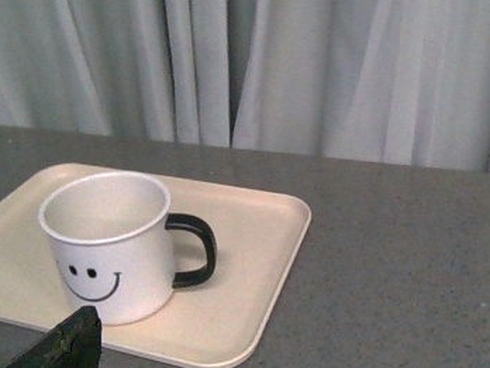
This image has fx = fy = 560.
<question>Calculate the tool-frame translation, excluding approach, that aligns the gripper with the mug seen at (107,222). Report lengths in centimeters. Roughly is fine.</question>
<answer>Left 16 centimeters; down 18 centimeters</answer>
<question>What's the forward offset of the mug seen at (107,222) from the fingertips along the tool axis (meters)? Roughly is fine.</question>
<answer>0.31 meters</answer>
